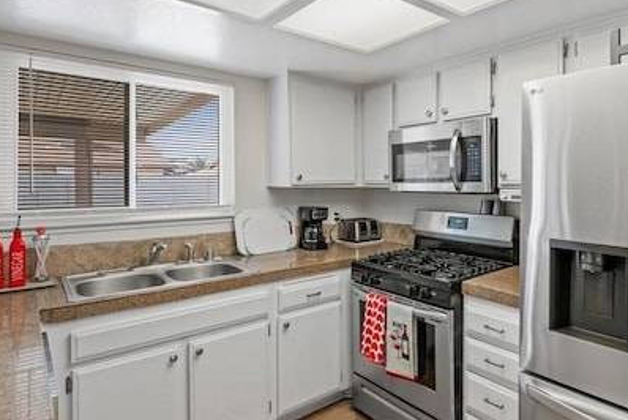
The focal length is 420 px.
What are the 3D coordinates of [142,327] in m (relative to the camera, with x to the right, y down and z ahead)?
(-0.76, 0.53, 2.10)

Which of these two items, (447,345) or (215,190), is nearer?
(447,345)

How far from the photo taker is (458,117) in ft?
7.90

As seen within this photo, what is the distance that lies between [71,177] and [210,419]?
1516 mm

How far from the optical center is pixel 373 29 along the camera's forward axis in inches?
79.5

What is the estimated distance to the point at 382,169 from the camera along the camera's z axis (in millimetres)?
3016

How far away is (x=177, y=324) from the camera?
2.18 m

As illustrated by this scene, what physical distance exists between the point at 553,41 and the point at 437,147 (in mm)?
876

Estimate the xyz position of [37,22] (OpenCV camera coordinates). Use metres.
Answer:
(-1.29, -0.90, 2.13)

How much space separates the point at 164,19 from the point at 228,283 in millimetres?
1319

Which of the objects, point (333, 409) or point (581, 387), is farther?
point (333, 409)

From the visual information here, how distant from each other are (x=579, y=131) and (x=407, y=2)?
2.91 ft

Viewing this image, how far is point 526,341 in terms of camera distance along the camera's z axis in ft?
4.96

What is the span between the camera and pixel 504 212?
2.46m

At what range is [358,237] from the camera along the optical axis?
127 inches

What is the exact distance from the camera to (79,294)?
7.70ft

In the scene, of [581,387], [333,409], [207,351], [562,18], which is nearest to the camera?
[581,387]

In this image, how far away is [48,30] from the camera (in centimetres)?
224

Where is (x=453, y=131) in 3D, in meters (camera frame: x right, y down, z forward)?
(0.84, -0.47, 2.35)

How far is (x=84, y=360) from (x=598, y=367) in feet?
6.63

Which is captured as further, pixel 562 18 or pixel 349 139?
pixel 349 139

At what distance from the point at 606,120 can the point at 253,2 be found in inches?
56.3

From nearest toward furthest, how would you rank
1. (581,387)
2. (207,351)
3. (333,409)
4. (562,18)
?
(581,387) → (562,18) → (207,351) → (333,409)
